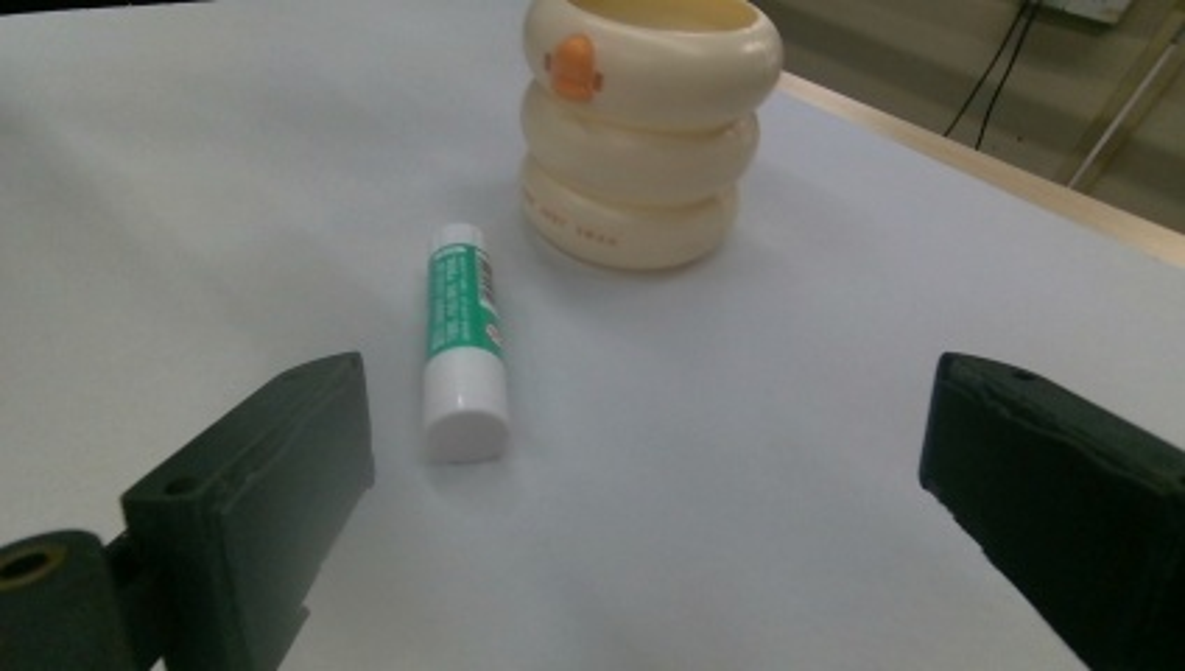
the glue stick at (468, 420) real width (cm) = 2.3
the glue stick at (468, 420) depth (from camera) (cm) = 17.6
